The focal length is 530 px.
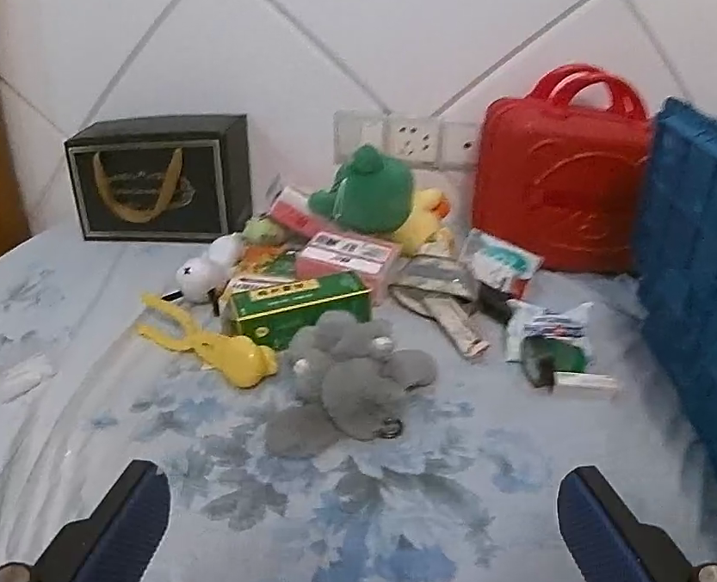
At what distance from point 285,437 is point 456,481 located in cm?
15.3

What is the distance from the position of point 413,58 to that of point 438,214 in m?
0.233

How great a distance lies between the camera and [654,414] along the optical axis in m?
0.482

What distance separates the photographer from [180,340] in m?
0.556

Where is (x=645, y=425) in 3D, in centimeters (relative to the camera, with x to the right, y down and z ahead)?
(29.2, 13.3, 47.1)

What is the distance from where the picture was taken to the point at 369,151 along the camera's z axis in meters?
0.644

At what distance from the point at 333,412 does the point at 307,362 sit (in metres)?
0.053

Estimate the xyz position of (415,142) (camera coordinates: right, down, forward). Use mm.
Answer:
(85, -224, 772)

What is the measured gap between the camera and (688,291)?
1.417 feet

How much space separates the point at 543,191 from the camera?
0.637 meters

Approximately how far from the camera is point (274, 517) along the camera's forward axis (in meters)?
0.390

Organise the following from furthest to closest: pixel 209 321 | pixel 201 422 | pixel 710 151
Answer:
1. pixel 209 321
2. pixel 201 422
3. pixel 710 151

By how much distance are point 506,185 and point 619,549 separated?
2.017 ft

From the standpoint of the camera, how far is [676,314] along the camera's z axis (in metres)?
0.460

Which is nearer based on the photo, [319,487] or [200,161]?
[319,487]

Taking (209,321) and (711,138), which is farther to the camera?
(209,321)

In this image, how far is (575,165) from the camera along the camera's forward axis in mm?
612

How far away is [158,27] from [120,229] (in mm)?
320

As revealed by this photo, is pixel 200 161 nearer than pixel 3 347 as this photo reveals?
No

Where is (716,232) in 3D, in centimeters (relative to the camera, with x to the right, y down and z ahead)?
(30.7, -5.5, 38.0)

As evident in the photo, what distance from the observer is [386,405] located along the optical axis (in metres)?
0.439

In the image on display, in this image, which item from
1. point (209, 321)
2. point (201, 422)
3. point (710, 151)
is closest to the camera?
point (710, 151)

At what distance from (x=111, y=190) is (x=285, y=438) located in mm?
496
